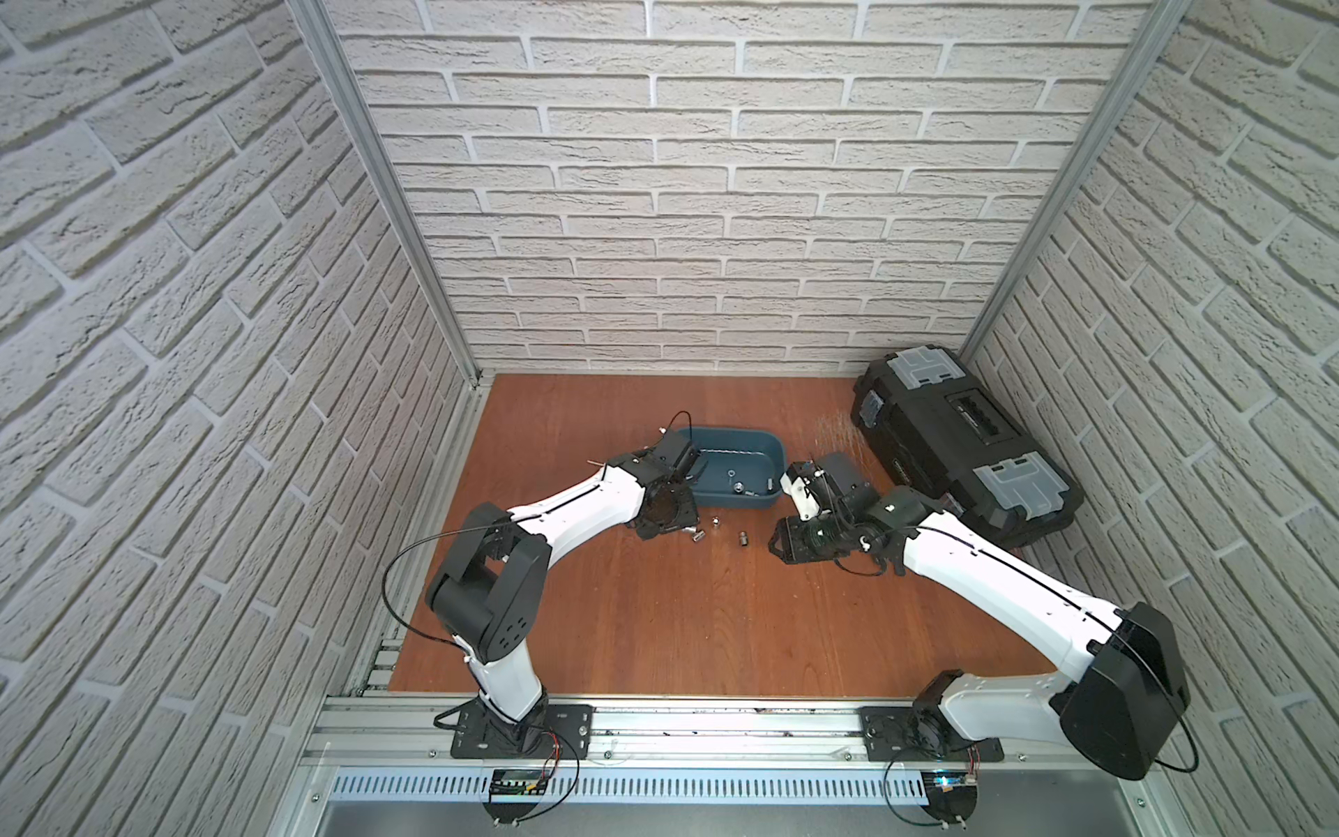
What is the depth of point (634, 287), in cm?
108.5
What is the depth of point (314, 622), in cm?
75.3
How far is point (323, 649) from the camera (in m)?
0.78
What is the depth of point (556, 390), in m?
1.20
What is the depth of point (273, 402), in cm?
66.3
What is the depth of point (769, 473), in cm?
104.4
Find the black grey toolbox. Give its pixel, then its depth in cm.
(929, 424), 93.0 cm
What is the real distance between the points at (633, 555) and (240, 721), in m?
0.57
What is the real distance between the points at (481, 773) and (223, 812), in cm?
29.0
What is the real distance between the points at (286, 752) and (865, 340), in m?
1.28
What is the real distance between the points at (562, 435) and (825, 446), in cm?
58.0
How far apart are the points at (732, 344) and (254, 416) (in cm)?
88.9
